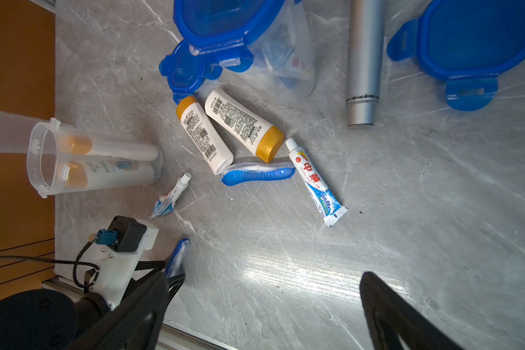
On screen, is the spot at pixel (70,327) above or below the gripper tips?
Below
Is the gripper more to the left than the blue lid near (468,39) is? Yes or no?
Yes
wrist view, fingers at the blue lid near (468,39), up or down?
up
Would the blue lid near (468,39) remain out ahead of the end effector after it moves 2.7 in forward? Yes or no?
Yes
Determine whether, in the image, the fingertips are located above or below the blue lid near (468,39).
Below
